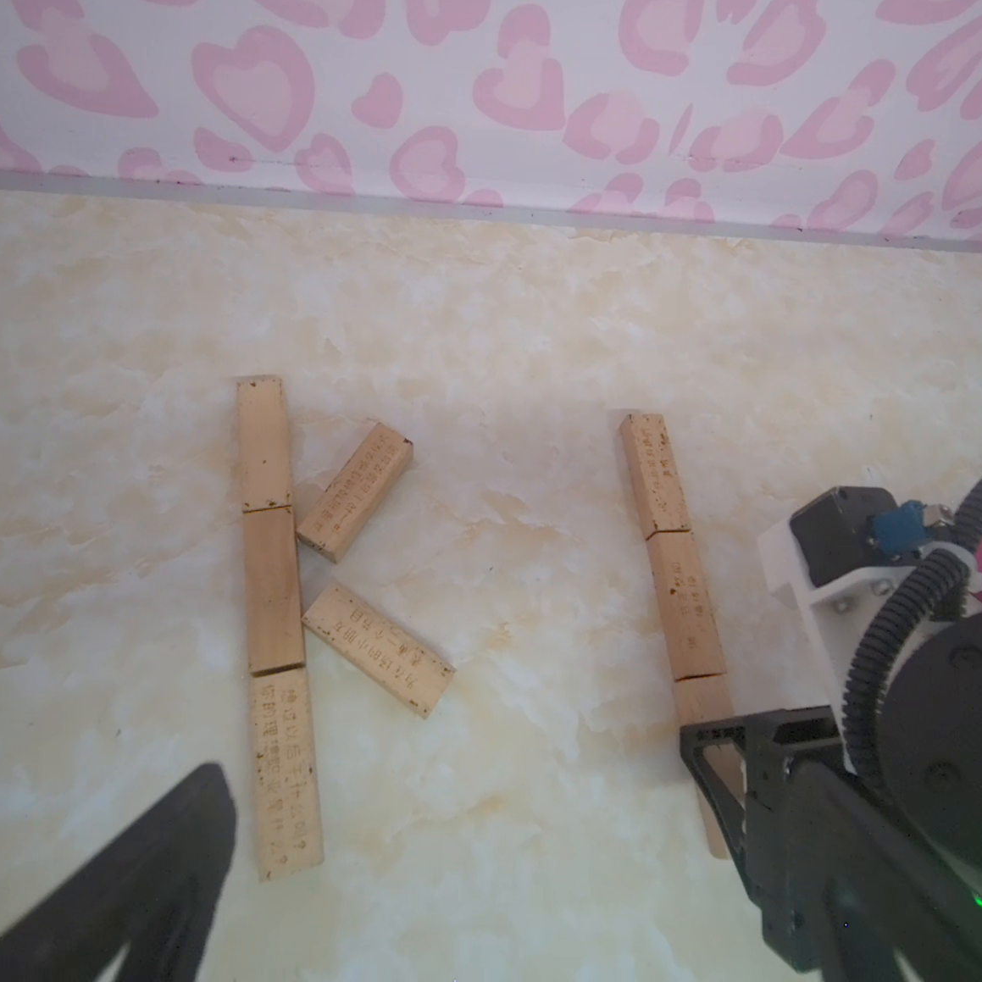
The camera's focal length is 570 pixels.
The wooden block, left of the hand or right of it? -> left
how far in front of the tool tip is the wooden block, along the approach
(in millimetres) -> 218 millimetres
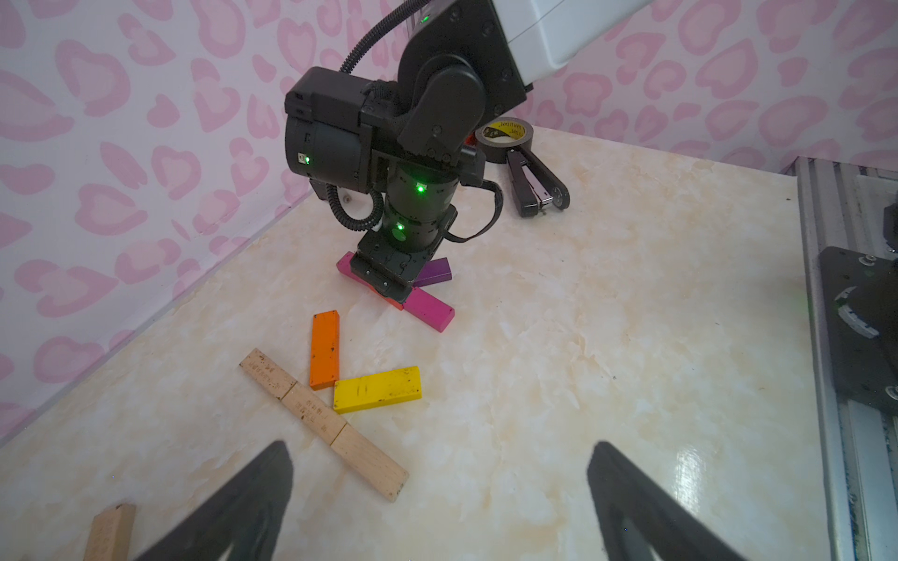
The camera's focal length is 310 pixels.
The orange block at [325, 349], left of the hand or right of it? -> left
how far in front of the tool tip is the yellow block at [377, 389], along the approach
(in millimetres) -> 181 millimetres
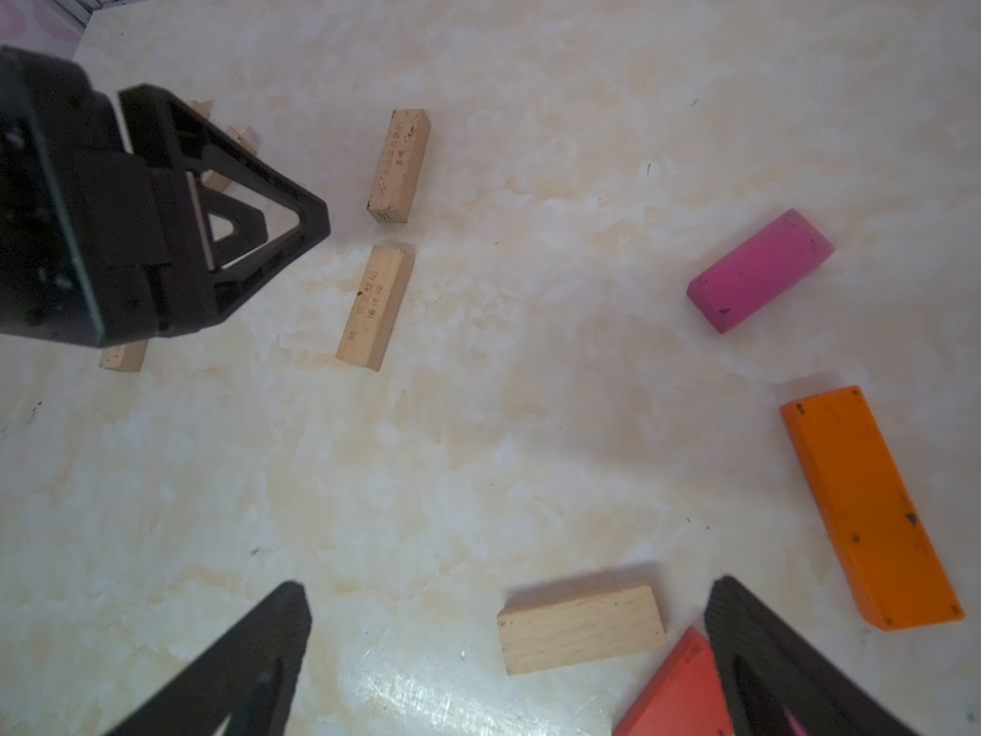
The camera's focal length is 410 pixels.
The short plain block at [580, 626], left of the hand or right of it? -> right
how far in front of the tool tip is the short plain block at [580, 626], along the approach
(in millimetres) -> 60 millimetres
